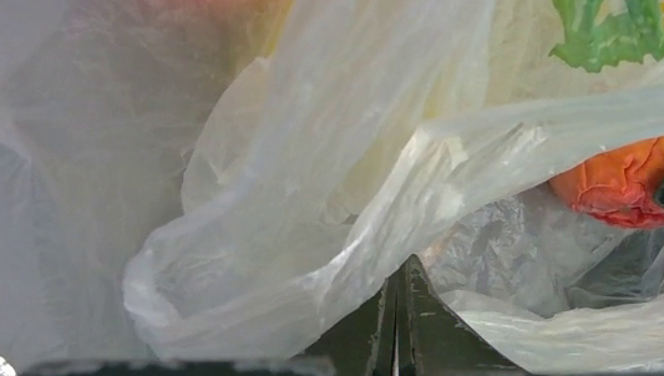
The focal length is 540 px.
Q1. what is distance between the bag near (279,148) and the point at (548,259)
A1. That's roughly 12.7 centimetres.

Q2. How far is the point at (237,100) located from the point at (283,346)?
A2. roughly 6.8 centimetres

Q3. Not the pixel distance, the real one: how far is the point at (325,234) from the point at (128,91)?
A3. Looks like 6.4 centimetres.

Q4. Along the viewing direction, how far away is the bag near (279,148)?
A4. Approximately 14.1 centimetres.

